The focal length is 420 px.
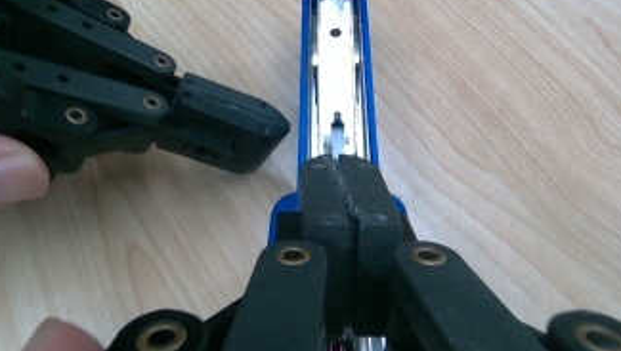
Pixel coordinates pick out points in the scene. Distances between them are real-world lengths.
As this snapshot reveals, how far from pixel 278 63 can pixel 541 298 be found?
0.142 meters

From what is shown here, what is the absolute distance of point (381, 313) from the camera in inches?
3.15

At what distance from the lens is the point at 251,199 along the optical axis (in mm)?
162

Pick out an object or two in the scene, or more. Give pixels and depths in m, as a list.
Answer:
- open staple channel [337,63]: 0.135 m

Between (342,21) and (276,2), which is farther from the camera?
(276,2)

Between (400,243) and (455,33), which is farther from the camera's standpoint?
(455,33)

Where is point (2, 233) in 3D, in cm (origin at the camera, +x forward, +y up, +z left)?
(16.2, -2.3, 12.2)

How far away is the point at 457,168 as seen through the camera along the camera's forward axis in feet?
0.535

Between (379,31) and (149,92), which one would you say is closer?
(149,92)

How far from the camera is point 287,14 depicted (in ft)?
0.684

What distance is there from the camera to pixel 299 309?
5.8 cm

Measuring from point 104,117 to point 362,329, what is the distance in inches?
3.45

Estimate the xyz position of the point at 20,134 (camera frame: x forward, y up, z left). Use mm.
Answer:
(101, 10, 72)

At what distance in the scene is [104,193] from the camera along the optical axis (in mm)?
167

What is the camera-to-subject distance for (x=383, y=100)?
180 millimetres

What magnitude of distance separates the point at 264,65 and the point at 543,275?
0.142 m

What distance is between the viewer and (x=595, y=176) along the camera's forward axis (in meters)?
0.159

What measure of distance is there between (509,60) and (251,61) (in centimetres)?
11.7
